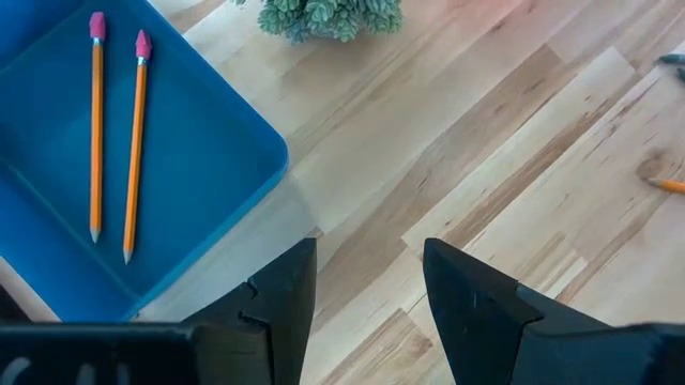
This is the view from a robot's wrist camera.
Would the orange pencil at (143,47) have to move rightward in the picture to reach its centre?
yes

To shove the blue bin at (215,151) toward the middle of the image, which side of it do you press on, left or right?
left

